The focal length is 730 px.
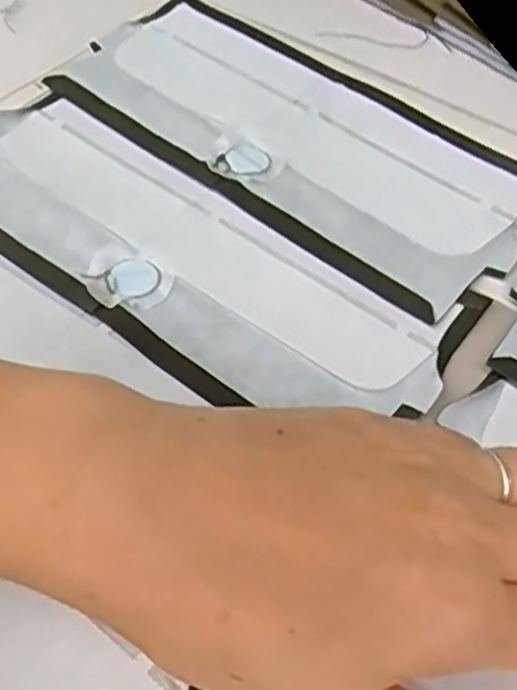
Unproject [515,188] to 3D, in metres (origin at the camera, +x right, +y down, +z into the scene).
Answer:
(0.116, -0.070, 0.337)

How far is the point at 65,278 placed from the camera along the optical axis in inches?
11.95

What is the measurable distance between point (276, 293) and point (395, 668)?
6.40 inches

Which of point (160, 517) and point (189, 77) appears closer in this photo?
point (160, 517)

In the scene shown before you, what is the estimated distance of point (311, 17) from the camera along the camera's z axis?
0.45 m

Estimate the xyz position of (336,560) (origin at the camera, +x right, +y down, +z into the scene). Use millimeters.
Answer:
(18, 49, 166)

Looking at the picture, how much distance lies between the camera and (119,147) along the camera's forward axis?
34.2 cm

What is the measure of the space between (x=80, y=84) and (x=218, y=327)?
161 mm

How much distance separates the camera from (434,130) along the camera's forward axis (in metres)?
0.36

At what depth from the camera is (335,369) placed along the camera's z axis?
277 mm

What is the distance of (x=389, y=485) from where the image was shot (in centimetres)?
17.8

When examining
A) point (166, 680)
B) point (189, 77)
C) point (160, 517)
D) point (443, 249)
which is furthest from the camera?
point (189, 77)

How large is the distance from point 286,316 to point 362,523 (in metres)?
0.13

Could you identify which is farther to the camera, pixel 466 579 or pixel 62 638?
pixel 62 638

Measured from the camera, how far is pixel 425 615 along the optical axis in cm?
16.9

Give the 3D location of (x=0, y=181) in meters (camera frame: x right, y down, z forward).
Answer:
(-0.116, -0.073, 0.326)

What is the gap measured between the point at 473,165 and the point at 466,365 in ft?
0.38

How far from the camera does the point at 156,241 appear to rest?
0.31 meters

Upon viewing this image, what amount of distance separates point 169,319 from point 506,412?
0.433 feet

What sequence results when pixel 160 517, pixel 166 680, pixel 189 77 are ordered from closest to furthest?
pixel 160 517 → pixel 166 680 → pixel 189 77

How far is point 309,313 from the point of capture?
0.964ft

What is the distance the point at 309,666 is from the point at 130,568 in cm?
4.7

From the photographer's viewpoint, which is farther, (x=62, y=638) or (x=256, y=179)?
(x=256, y=179)
